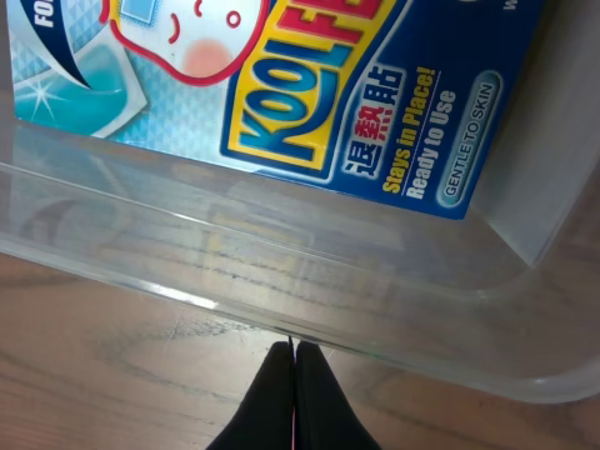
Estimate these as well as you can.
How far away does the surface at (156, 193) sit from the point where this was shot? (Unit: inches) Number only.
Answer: 7.5
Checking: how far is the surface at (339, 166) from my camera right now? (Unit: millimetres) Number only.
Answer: 143
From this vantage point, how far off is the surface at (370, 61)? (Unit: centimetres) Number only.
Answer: 13.0
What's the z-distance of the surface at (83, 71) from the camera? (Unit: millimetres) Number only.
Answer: 142
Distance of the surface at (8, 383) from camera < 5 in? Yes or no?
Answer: no
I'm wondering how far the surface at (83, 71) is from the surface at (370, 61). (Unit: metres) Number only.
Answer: 0.101
